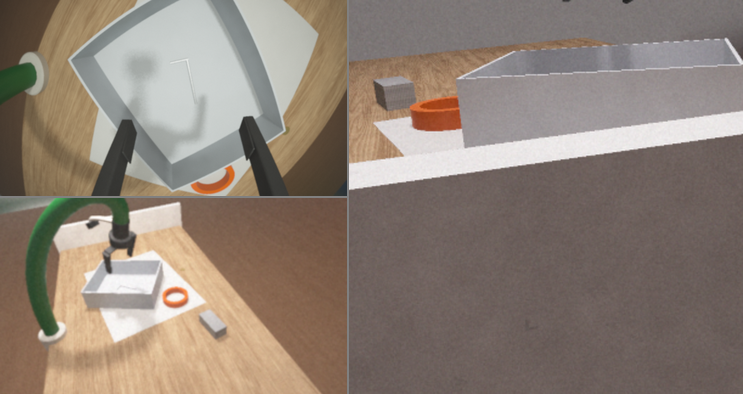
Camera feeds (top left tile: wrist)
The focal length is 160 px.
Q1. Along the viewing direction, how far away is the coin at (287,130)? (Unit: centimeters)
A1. 31.1

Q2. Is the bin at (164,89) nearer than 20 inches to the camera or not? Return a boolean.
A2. true

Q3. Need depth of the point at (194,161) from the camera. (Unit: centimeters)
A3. 29.1

